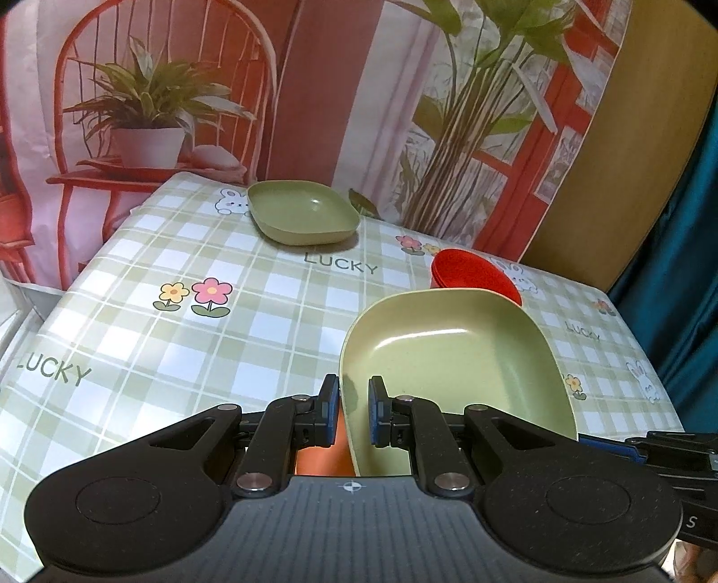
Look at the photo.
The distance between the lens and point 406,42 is 0.362 metres.
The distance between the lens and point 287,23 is 0.334 metres.
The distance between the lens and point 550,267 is 0.672 metres.
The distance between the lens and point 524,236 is 0.587 metres.
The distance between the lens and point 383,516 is 0.050 metres.
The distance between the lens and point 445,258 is 0.397 metres.
